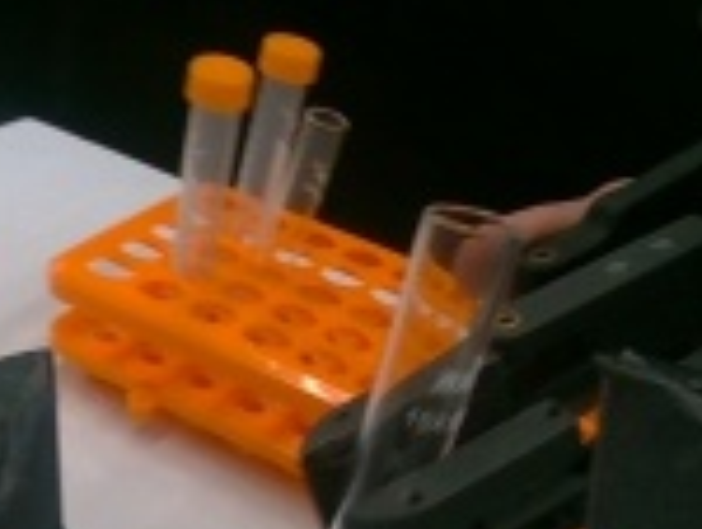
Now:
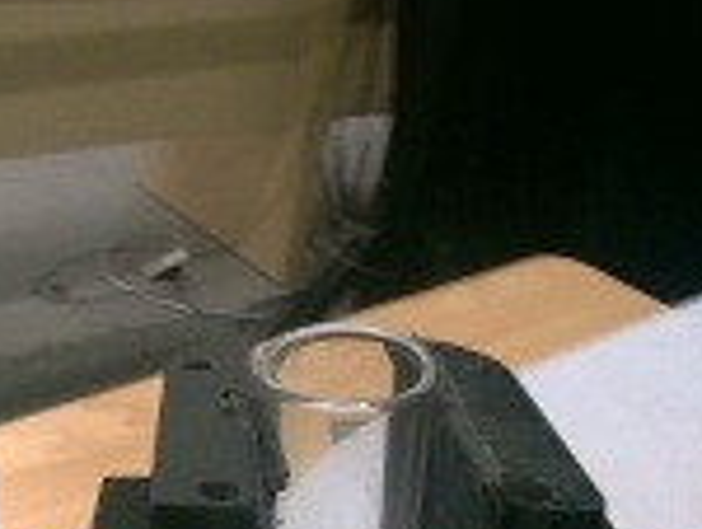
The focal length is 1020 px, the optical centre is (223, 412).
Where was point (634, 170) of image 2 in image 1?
[85, 51]
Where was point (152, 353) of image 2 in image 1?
out of view
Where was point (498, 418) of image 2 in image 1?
on the gripper
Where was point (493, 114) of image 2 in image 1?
out of view
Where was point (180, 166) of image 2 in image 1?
out of view
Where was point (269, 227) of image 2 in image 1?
out of view
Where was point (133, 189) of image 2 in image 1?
out of view
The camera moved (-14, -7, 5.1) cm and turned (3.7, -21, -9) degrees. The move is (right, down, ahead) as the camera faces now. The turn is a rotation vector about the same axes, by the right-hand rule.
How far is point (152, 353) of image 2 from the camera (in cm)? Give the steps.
In image 1: out of view, so can't triangulate
Depth ≈ 175.5 cm
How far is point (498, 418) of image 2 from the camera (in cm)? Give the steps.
In image 1: it moves with the camera, so can't triangulate
Depth ≈ 9.1 cm
